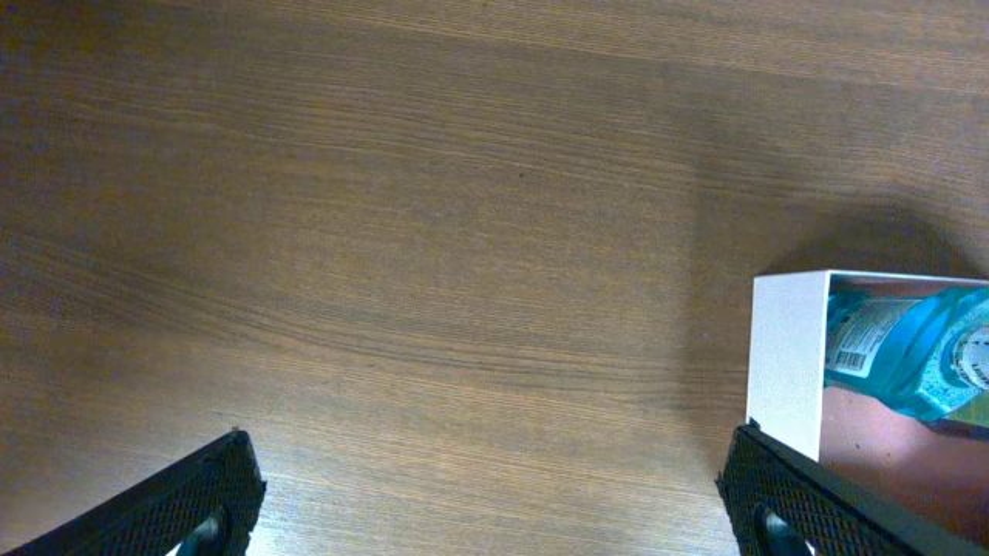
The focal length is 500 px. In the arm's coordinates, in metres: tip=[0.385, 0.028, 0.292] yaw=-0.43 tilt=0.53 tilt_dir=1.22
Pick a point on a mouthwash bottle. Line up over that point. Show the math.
Mouthwash bottle: pixel (907, 342)
Spot straight below the gripper: (514, 349)
Error right in the image: about 0.218 m
Error up in the image: about 0.013 m
Image right, in the arm's axes = (cos(yaw), sin(yaw)) = (cos(-0.43), sin(-0.43)) = (0.909, -0.417)
Image up, in the arm's axes = (-sin(yaw), cos(yaw)) = (0.417, 0.909)
Move = error right * image right + error up * image up = 0.218 * (0.909, -0.417) + 0.013 * (0.417, 0.909) = (0.204, -0.079) m
Goal = tip + move = (0.385, 0.028) + (0.204, -0.079) = (0.589, -0.051) m
Length of the move = sqrt(0.204^2 + (-0.079)^2) = 0.219 m
Lined up before moving (within 0.02 m)? 0.219 >= 0.02, so no
